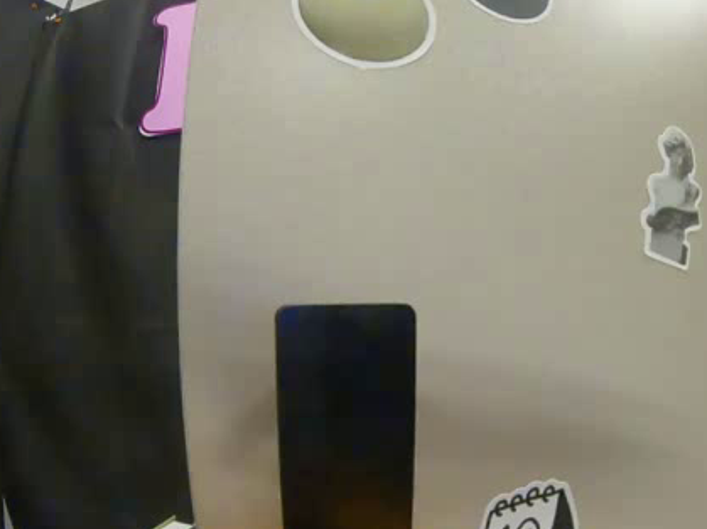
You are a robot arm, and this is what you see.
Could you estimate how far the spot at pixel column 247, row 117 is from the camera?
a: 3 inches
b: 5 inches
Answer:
b
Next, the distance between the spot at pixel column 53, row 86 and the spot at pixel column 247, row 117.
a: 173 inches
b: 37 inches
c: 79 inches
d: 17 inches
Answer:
b
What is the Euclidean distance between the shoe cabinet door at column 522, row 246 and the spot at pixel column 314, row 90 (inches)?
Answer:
3 inches
